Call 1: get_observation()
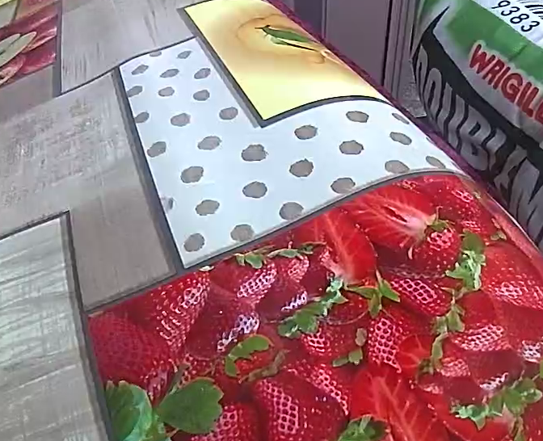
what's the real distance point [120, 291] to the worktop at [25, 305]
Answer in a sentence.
The distance separating point [120, 291] and the worktop at [25, 305] is roughly 3.6 centimetres.
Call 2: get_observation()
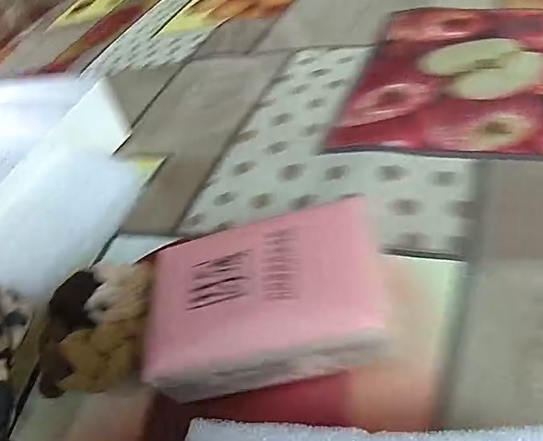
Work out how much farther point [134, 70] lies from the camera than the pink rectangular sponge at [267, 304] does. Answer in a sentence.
Measured from the camera, point [134, 70] sits behind the pink rectangular sponge at [267, 304] by 23.6 centimetres.
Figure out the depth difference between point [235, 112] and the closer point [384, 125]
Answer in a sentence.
Depth-wise, point [235, 112] exceeds point [384, 125] by 4.9 centimetres.
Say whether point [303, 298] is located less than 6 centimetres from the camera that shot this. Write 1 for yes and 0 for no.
0
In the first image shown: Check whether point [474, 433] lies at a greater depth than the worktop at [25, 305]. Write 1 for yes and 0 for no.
0
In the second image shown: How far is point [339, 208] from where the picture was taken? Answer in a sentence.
The depth of point [339, 208] is 15.1 centimetres.
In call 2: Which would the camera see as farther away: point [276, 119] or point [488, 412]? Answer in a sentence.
Of point [276, 119] and point [488, 412], the one farther from the camera is point [276, 119].
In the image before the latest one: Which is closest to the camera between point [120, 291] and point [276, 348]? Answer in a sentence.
Comparing point [120, 291] with point [276, 348], the nearer to the camera is point [276, 348].
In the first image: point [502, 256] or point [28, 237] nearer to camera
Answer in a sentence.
Out of point [502, 256] and point [28, 237], closest to the camera is point [502, 256].
